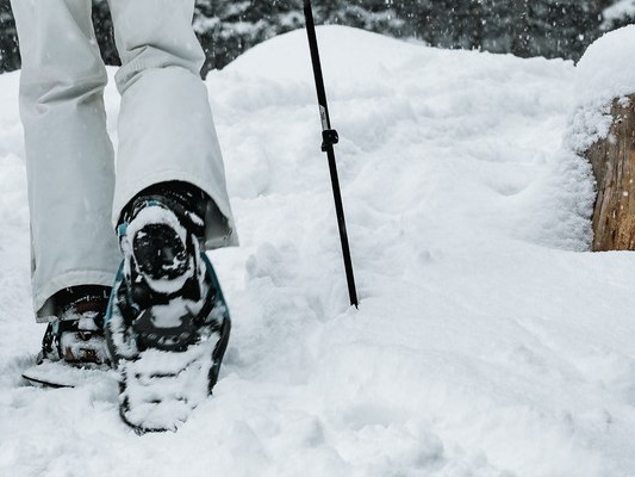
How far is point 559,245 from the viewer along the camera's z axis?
2773mm

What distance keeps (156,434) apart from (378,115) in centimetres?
314

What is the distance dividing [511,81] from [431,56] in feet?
2.24

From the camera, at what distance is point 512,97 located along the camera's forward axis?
5.59 m

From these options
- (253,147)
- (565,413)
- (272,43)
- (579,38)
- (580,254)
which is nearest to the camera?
(565,413)

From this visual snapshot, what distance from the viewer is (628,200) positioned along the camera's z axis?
9.10 feet

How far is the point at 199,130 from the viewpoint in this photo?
1.76 meters

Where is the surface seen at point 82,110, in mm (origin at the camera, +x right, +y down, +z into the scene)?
(-452, -247, 1958)

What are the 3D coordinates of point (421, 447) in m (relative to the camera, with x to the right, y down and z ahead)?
(0.15, 0.29, 1.43)

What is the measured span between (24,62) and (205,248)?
554 millimetres

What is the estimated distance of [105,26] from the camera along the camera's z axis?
13016 mm

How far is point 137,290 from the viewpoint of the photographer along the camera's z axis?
169 cm

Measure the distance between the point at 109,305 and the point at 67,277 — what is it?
16 cm

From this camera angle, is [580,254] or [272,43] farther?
[272,43]

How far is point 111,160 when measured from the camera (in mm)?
2004

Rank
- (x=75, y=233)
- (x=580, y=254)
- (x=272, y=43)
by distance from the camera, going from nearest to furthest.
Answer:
(x=75, y=233), (x=580, y=254), (x=272, y=43)

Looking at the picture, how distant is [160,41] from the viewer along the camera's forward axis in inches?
73.6

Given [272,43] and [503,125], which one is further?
[272,43]

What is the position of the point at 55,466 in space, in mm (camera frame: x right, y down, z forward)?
(-392, 341, 1518)

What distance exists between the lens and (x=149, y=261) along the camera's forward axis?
163 cm

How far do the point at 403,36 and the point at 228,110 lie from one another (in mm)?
10470

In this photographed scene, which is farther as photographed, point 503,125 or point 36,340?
point 503,125

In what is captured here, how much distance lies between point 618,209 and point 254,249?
1.00m
